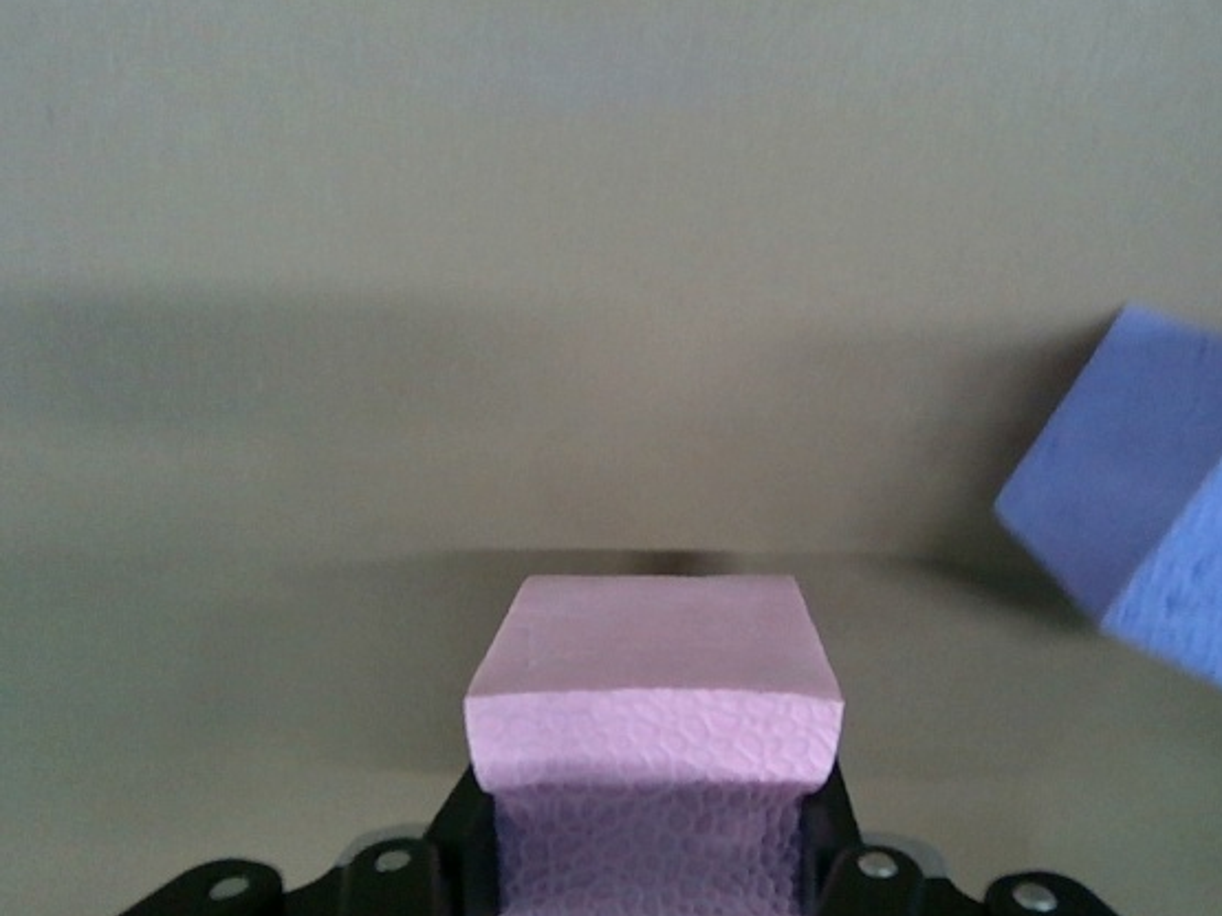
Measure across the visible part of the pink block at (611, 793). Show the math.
Actual size ≈ 5.0 cm
Edges: (494, 793), (802, 793)
Size in the image = 802 − 494 = 308 px
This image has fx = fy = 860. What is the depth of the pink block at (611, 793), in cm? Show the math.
Depth = focal length × actual size ÷ size in the image = 860 × 5.0 ÷ 308 = 14.0 cm
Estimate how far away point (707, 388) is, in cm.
20.4
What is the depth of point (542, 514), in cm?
21.5
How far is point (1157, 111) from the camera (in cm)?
18.3
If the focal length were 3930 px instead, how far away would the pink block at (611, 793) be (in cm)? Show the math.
Depth = focal length × actual size ÷ size in the image = 3930 × 5.0 ÷ 308 = 63.8 cm
